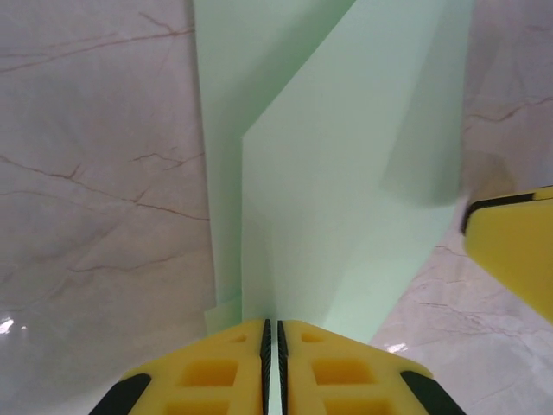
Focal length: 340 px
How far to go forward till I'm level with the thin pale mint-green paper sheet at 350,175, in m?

0.032 m.

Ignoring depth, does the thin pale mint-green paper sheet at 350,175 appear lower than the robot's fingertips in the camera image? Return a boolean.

False.

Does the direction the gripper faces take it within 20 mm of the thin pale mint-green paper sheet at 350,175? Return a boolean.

False

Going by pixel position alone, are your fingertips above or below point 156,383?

Above.

